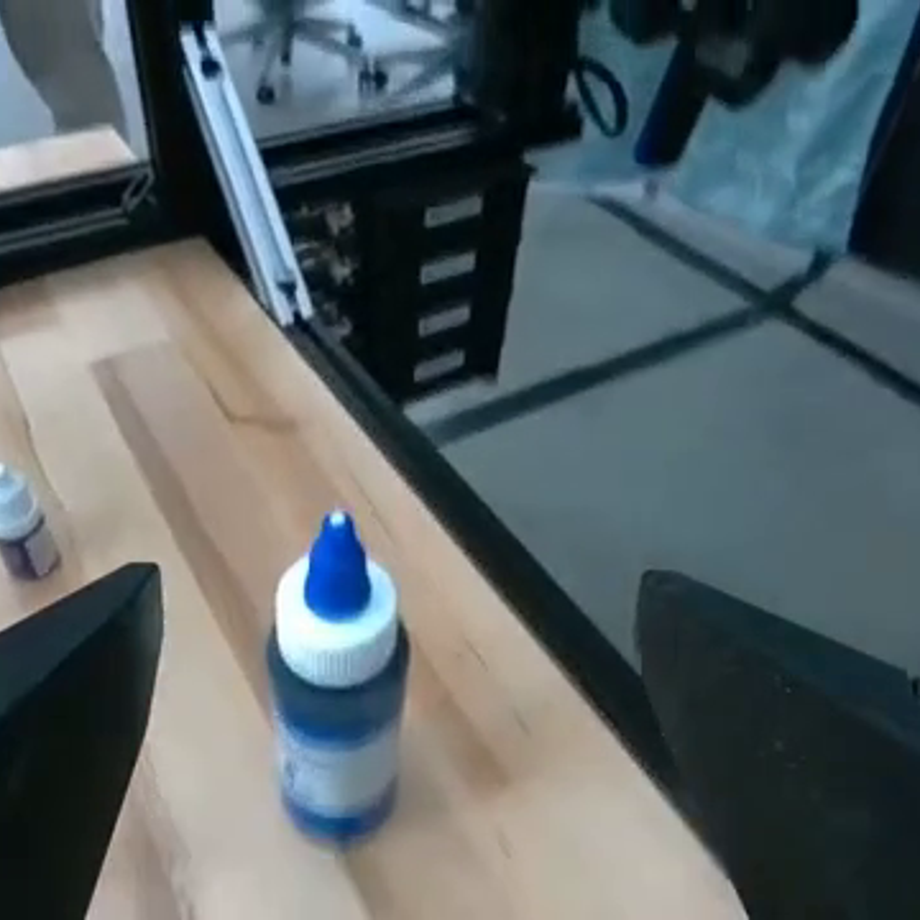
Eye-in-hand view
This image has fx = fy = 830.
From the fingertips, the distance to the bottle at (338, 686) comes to 0.080 m.
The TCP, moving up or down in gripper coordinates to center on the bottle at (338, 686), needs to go 0.053 m down.
